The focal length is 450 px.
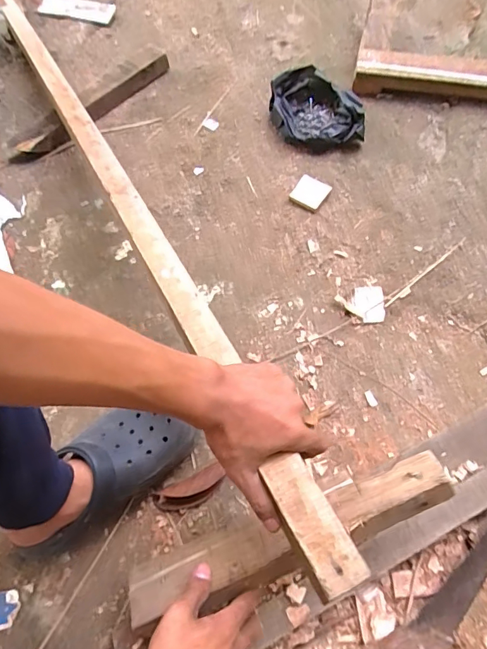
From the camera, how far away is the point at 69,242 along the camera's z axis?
83.3 centimetres

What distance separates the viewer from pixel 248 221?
82.6 cm

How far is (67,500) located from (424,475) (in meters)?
0.391

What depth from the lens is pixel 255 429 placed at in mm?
373

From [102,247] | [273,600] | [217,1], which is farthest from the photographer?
[217,1]

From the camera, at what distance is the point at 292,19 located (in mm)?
1100

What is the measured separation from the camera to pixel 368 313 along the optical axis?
71.5cm

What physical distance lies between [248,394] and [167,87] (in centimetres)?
87.9

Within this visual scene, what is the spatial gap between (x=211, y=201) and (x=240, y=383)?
55.2cm

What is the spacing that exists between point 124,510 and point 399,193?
700 mm

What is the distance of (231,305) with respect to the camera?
74.8 centimetres

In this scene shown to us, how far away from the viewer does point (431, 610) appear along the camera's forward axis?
20.58 inches

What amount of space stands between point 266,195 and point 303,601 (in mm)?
650

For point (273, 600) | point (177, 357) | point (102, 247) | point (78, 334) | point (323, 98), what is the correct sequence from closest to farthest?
1. point (78, 334)
2. point (177, 357)
3. point (273, 600)
4. point (102, 247)
5. point (323, 98)

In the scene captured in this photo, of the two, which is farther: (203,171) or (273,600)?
(203,171)

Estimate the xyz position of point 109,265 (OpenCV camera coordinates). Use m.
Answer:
(-0.238, -0.104, 0.802)

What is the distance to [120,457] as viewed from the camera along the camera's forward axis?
57.6 centimetres

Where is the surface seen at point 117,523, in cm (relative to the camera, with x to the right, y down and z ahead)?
(-16.9, 26.8, 60.9)

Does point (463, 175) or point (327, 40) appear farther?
point (327, 40)

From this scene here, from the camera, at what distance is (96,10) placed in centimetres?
112.2

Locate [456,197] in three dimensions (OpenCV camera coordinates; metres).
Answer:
(0.383, -0.228, 0.812)

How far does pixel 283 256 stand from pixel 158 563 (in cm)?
50.8

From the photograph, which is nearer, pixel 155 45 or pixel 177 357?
pixel 177 357
